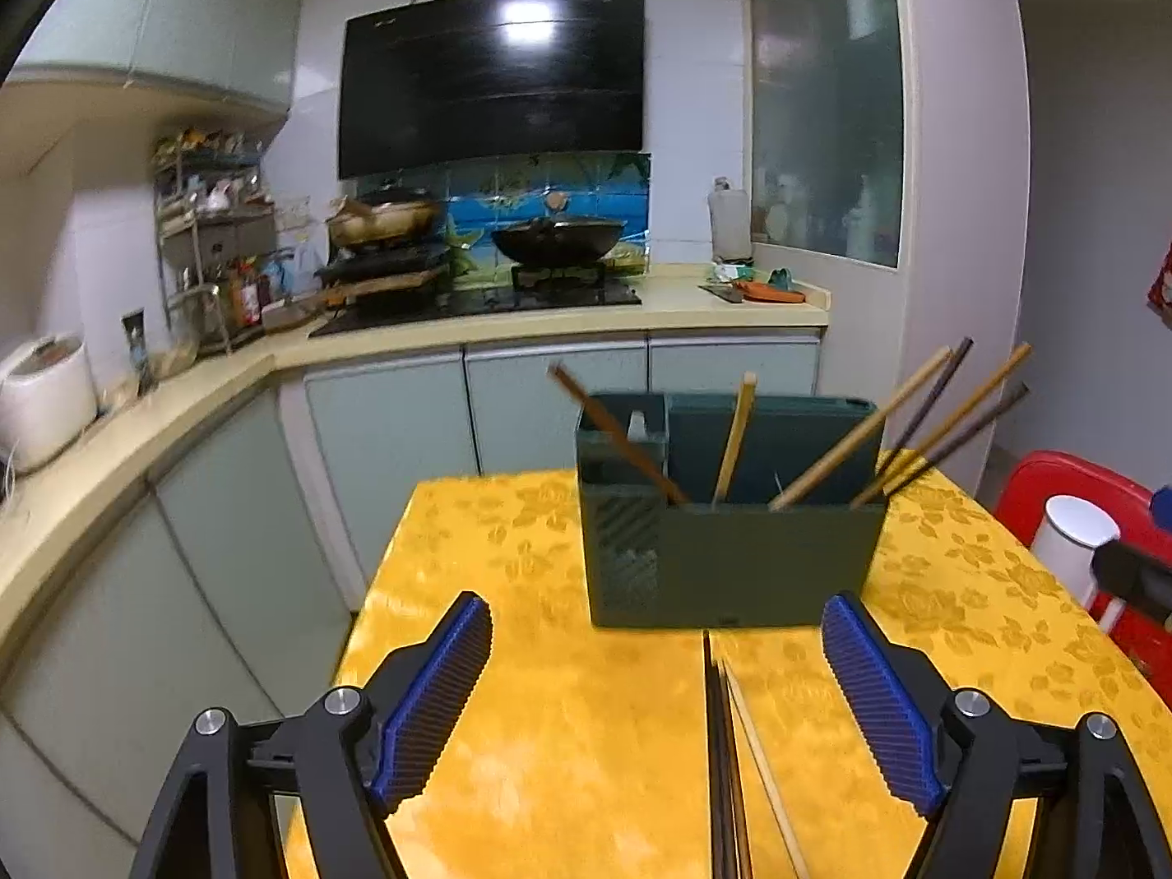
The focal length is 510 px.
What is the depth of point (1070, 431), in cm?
161.0
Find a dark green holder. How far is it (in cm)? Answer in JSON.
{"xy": [734, 563], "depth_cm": 33.9}
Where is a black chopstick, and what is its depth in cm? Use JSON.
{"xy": [966, 344], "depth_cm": 30.8}
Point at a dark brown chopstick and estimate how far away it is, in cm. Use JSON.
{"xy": [596, 411], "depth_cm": 25.9}
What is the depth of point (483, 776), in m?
0.256
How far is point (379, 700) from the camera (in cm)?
7.3
